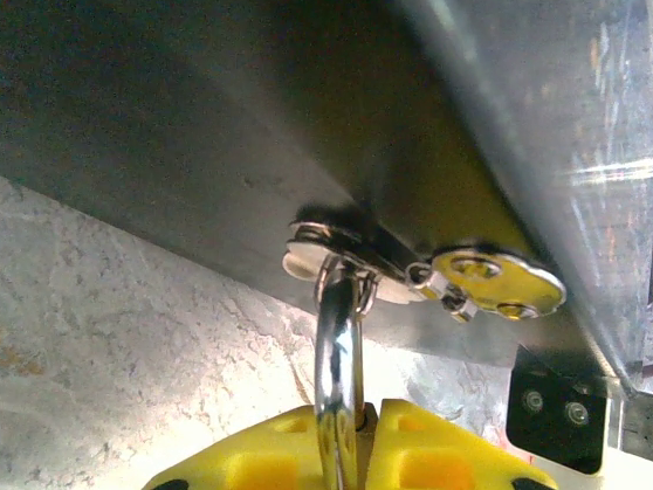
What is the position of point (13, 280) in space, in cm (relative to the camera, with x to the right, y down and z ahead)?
(-5.9, 0.7, 8.8)

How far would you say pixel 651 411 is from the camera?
0.157m

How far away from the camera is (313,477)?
0.063 meters

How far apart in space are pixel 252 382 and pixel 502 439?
0.262 meters

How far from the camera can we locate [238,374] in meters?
0.132

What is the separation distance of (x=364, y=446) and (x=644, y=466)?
0.469ft

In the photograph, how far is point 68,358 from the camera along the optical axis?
96 mm

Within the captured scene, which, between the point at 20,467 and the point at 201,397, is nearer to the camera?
the point at 20,467

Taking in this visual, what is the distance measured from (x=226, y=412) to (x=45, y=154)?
0.084 m

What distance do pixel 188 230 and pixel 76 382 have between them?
42 mm

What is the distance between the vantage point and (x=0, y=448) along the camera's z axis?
0.088 m

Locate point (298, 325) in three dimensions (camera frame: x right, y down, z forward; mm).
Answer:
(-9, 26, 150)

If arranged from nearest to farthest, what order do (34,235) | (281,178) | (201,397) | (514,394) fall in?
(281,178), (34,235), (201,397), (514,394)

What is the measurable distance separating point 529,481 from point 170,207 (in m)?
0.071

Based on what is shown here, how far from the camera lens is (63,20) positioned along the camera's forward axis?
0.045 metres

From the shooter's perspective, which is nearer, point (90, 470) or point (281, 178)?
point (281, 178)

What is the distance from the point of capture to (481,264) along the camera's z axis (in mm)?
62

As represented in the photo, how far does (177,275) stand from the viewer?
115mm

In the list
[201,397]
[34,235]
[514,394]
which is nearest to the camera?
[34,235]

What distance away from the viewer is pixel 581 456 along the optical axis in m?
0.164

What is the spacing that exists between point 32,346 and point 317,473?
0.211 feet

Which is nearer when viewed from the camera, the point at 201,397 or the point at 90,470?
the point at 90,470

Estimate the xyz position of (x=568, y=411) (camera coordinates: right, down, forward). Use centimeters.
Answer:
(9.3, 6.4, 17.1)
